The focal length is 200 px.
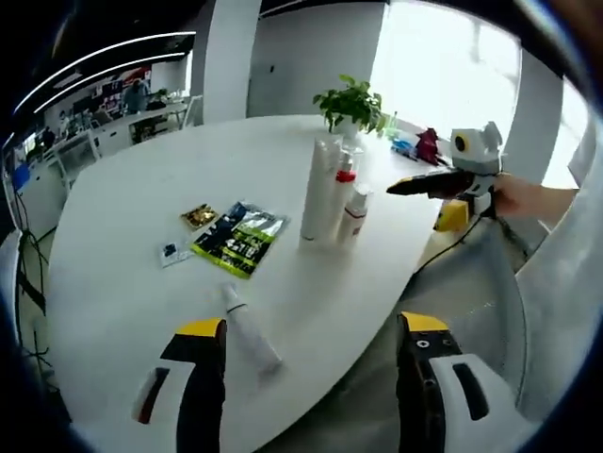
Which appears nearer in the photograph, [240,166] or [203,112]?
[240,166]

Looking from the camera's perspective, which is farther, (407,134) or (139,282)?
(407,134)

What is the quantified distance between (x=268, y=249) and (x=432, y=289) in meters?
0.284

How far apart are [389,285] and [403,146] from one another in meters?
0.969

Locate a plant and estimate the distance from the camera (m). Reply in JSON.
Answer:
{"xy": [352, 100], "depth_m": 0.836}

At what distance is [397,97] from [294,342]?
8.701 feet

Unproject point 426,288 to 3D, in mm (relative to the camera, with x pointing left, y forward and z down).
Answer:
(-204, 283, 104)

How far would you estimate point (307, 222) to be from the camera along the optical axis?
29.0 centimetres

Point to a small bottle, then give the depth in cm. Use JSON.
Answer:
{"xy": [354, 211], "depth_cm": 28.2}

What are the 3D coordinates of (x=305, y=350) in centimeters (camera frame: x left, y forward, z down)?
(0.0, 20.7, 14.8)

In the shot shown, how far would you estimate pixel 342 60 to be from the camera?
1.983m

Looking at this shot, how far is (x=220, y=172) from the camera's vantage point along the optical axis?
0.506 metres

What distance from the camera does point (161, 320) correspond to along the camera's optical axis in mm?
193

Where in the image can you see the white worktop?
(122, 236)

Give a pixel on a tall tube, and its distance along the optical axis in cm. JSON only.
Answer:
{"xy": [318, 192], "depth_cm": 25.4}

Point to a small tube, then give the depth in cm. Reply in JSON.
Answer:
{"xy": [250, 337], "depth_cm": 18.9}

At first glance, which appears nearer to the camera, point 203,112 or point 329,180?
point 329,180

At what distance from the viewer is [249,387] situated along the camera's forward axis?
0.527 feet

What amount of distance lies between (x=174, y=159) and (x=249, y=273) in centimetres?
54.5

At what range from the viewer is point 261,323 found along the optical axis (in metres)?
0.227

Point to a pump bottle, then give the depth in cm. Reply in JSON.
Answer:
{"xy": [340, 194], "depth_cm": 29.3}

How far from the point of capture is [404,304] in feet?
0.899

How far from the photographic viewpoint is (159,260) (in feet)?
0.865
